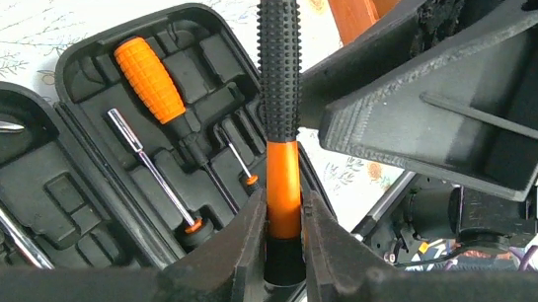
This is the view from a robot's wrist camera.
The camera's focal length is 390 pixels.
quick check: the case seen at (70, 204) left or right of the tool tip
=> left
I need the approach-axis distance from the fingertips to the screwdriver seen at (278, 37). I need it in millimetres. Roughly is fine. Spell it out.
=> eleven millimetres
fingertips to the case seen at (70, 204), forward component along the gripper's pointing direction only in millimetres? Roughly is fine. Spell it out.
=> forty-four millimetres
